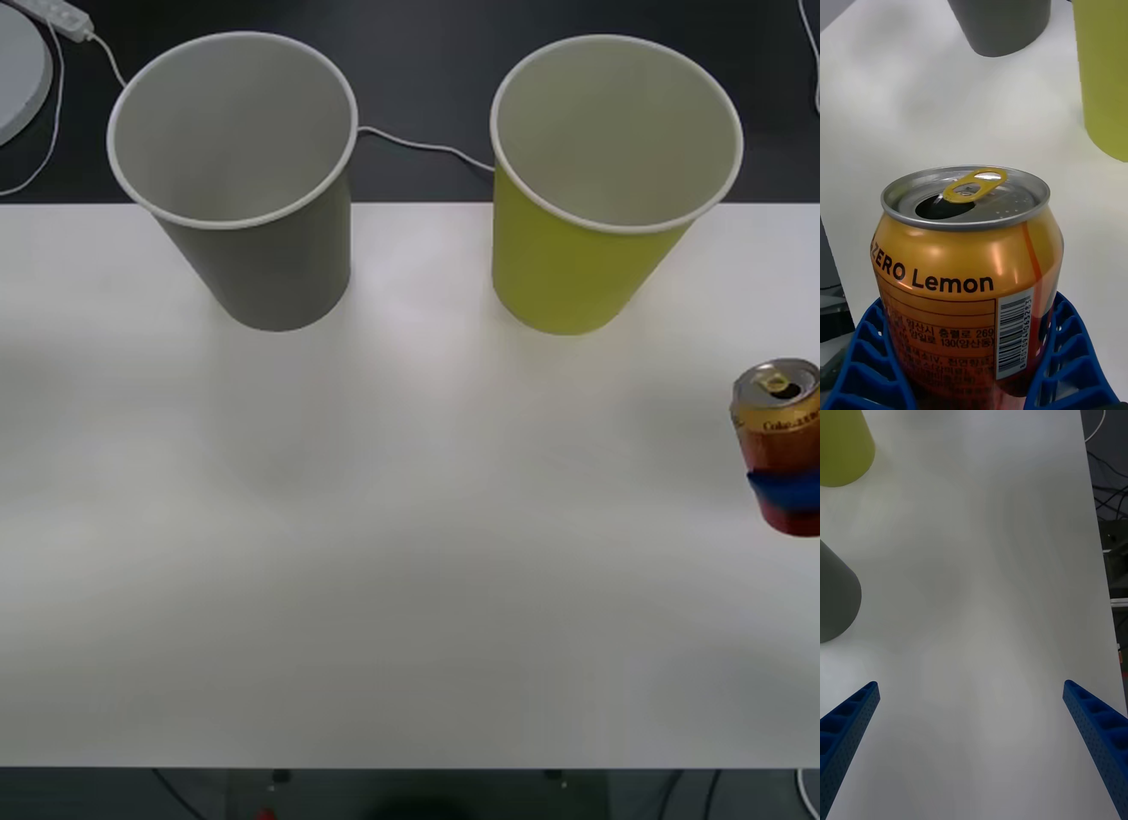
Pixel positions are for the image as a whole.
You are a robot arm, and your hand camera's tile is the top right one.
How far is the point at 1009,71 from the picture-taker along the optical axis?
0.44 m

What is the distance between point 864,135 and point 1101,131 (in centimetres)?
44.6

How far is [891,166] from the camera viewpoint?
1.510ft

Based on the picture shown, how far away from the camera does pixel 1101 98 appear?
0.24 metres

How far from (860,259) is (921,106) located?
308mm

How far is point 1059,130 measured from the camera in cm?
36.2

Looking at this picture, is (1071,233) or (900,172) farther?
(900,172)

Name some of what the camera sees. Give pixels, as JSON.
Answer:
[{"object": "can", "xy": [967, 269]}]

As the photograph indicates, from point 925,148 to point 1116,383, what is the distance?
409 millimetres

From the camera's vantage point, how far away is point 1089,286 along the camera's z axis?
0.908ft

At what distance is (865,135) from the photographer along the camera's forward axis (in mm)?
524

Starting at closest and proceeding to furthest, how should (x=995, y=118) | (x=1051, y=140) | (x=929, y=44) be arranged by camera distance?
1. (x=1051, y=140)
2. (x=995, y=118)
3. (x=929, y=44)

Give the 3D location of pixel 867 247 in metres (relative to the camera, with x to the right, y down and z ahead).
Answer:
(-0.170, 0.065, 0.409)

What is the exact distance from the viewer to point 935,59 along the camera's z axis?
53.7cm

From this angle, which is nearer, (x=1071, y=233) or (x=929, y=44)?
(x=1071, y=233)

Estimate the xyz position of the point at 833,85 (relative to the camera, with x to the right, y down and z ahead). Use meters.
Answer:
(-0.358, -0.315, 0.648)

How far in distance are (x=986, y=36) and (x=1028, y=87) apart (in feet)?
0.38

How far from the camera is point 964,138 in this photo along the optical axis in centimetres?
42.5
